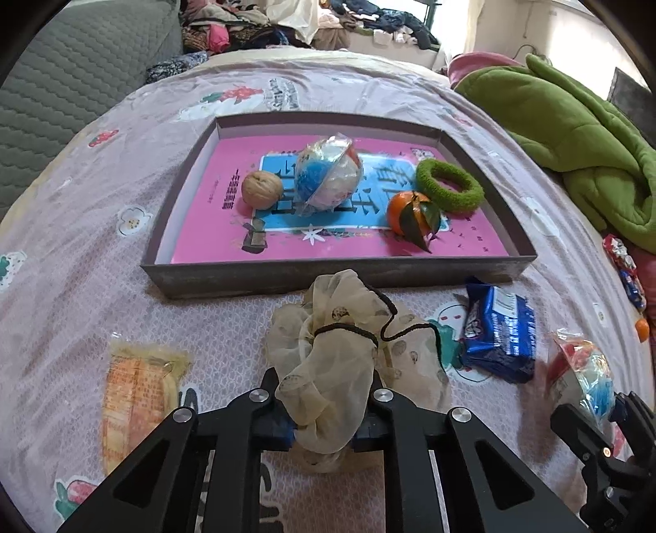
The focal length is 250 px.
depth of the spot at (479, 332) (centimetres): 12.9
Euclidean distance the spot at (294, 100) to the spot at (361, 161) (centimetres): 27.0
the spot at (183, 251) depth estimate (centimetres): 16.3
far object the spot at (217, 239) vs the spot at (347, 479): spot at (217, 239)
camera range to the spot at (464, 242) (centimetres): 19.3
